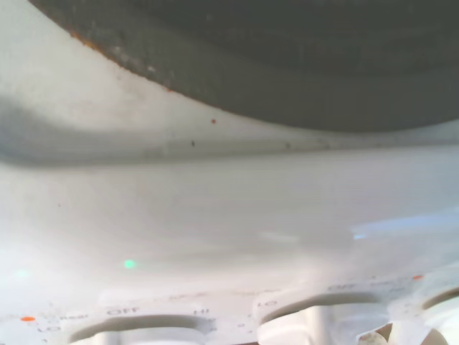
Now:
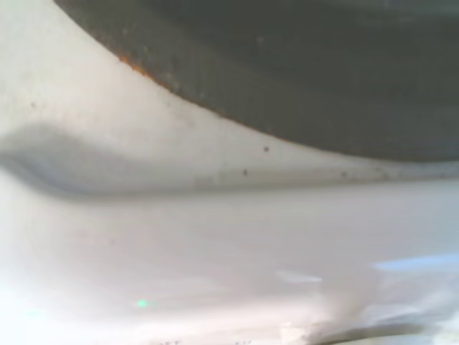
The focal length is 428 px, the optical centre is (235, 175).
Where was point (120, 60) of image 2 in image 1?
[71, 36]
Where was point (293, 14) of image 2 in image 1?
out of view
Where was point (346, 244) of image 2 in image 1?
[284, 208]
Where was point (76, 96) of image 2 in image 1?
[28, 70]
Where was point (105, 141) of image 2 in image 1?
[56, 113]
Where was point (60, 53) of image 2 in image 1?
[14, 30]
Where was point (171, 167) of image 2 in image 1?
[121, 138]
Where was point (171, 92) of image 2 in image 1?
[120, 66]
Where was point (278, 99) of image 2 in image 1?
[222, 72]
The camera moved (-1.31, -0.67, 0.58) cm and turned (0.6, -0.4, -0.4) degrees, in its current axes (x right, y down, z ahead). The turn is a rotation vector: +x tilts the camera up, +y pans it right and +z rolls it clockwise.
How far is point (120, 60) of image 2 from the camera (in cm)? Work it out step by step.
Match in image 1: (71, 36)
Lens distortion: small
Without the rotation = (71, 36) rotated by (-0.6, 0.4, 0.4) degrees = (76, 40)
Parallax in x = 76 - 120 = -44 px
Pixels from centre = 76 - 235 = -159 px
Depth = (focal length * move right - pixels from centre * move ahead) / parallax = (428 * (-1.31) - (-159) * 0.58) / (-44) = (-560.68 - (-92.22)) / (-44) = -468.46 / (-44) = 10.6 cm
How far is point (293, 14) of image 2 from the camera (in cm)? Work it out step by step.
Match in image 1: out of view, so can't triangulate
Depth: about 11.6 cm
